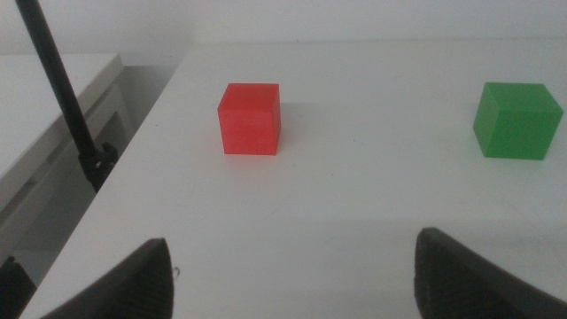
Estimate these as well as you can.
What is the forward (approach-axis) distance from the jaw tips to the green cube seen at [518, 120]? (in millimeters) 223 millimeters.
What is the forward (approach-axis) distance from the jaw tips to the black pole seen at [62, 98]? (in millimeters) 327 millimeters.
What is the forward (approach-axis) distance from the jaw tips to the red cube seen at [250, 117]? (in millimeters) 244 millimeters.
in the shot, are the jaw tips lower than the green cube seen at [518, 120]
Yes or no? Yes.
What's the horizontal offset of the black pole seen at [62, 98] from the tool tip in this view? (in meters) 0.24 meters to the left.
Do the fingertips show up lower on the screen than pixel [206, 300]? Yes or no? No.
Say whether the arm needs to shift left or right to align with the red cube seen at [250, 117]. Left.
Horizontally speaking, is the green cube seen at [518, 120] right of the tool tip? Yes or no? Yes.
